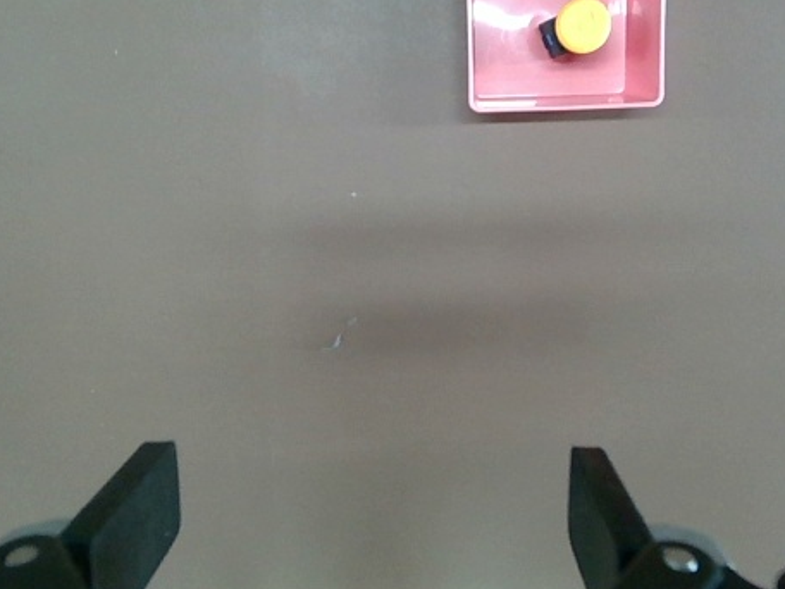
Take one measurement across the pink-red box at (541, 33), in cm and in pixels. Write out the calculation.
Real size ~ 15.0 cm
Edge pixels: (467, 36), (663, 30)
Size in pixels = sqrt((663 - 467)**2 + (36 - 30)**2) = 196 px
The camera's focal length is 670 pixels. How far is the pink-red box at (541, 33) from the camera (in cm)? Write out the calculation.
Distance from the camera = focal length * real size / size in pixels = 670 * 15.0 / 196 = 51.3 cm
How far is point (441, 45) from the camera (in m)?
0.553
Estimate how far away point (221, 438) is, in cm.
61.4
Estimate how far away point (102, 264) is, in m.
0.585
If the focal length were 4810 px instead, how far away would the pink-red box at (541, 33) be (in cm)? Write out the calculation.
Distance from the camera = focal length * real size / size in pixels = 4810 * 15.0 / 196 = 368.1 cm
